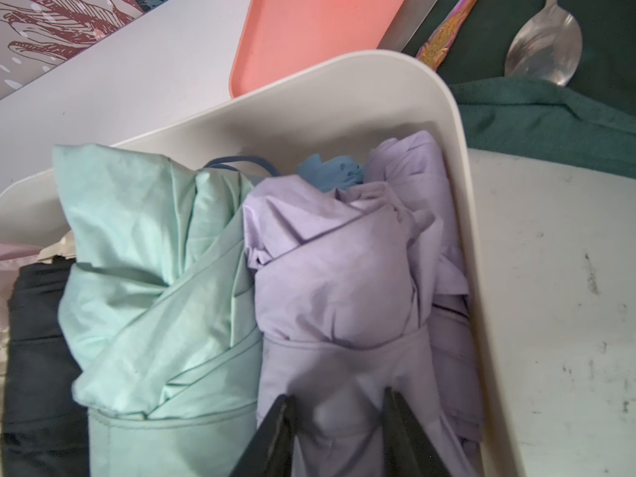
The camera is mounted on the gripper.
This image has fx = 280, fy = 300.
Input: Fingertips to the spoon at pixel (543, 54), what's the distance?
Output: 21.7 centimeters
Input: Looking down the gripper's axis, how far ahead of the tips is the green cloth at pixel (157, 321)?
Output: 0.7 centimeters
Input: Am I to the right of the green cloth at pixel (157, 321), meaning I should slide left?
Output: yes
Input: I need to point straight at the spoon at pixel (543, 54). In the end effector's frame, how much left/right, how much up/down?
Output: 12.5 centimeters to the right / 11.0 centimeters up
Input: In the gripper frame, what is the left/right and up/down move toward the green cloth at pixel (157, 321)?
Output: 5.7 centimeters to the left / 2.8 centimeters up
